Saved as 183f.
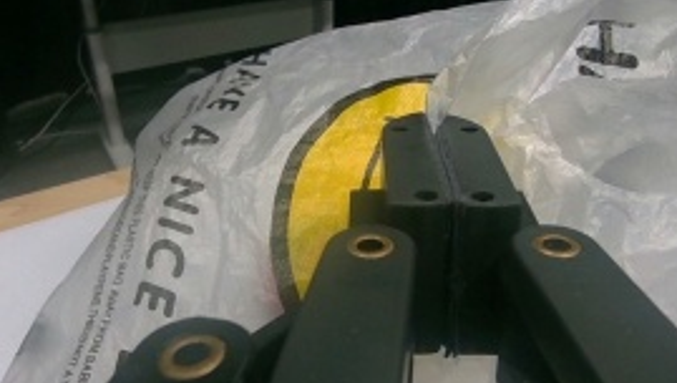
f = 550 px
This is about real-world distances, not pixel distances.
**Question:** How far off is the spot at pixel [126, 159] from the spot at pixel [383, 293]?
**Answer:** approx 1713 millimeters

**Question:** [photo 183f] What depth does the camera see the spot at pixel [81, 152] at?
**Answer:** Somewhere near 1760 millimeters.

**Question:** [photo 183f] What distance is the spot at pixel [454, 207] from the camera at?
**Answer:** 85 millimeters or so.

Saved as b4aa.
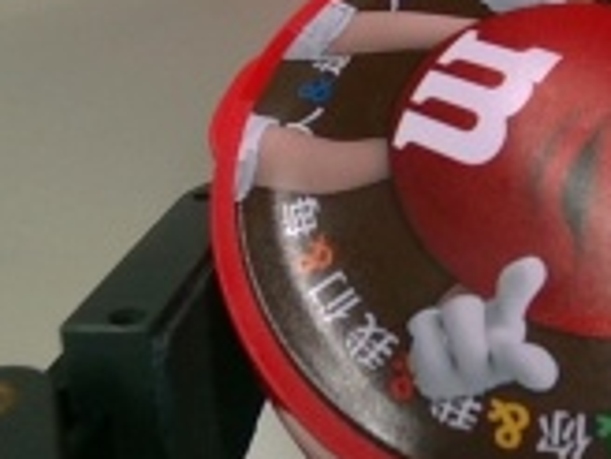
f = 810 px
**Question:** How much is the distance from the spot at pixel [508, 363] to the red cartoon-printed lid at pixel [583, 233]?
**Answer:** Straight line: 11 millimeters.

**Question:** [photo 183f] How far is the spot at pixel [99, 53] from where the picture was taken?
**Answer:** Roughly 1673 millimeters from the viewpoint.

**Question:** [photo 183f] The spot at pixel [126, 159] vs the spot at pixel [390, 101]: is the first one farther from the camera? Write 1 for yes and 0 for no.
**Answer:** 1

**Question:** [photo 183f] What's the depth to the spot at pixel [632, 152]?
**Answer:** I'd say 139 millimeters.

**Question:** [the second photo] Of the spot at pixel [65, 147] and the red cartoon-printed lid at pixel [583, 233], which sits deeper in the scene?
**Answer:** Looks like the spot at pixel [65, 147].

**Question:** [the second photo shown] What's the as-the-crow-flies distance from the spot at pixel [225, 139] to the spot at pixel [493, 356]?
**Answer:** approx 27 millimeters

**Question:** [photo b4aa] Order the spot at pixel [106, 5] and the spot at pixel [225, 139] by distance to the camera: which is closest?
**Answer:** The nearer one is the spot at pixel [225, 139].

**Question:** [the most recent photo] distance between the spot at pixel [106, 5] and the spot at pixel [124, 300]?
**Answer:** approx 37 millimeters

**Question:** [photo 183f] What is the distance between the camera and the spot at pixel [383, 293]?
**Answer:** Roughly 68 millimeters.

